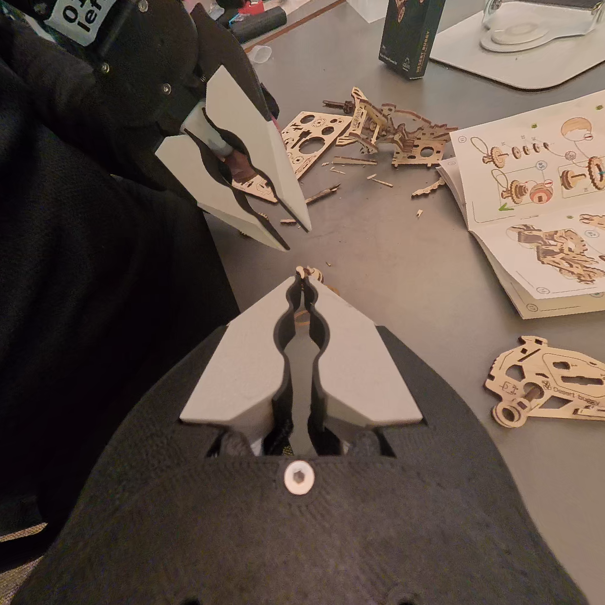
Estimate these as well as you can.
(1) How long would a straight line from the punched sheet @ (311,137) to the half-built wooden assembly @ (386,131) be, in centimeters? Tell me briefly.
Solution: Roughly 11.1 cm in a straight line.
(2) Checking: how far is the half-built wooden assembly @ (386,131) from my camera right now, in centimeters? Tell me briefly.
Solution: Approximately 26.7 cm.
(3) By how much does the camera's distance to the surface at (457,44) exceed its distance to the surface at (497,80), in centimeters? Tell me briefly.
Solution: 6.1 cm, approximately.
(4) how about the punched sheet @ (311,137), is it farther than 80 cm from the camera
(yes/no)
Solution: No
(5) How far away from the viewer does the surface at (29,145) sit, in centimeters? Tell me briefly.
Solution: Approximately 18.0 cm.
